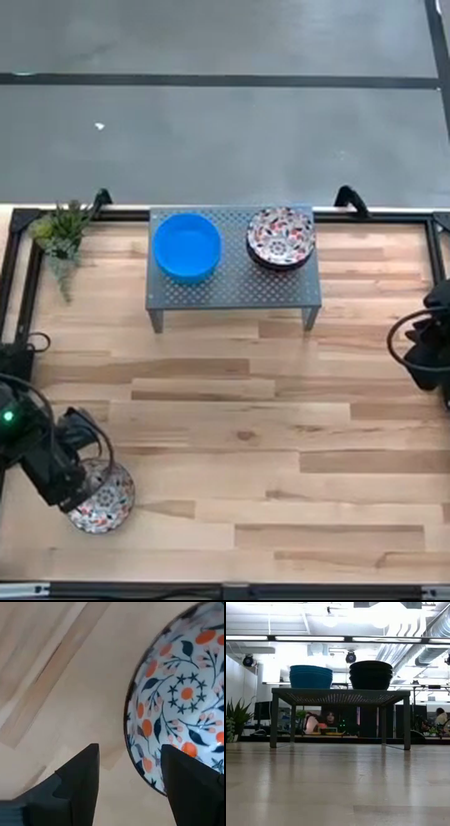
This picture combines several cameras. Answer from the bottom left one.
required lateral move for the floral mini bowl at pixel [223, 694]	right
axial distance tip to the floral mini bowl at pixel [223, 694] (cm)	6
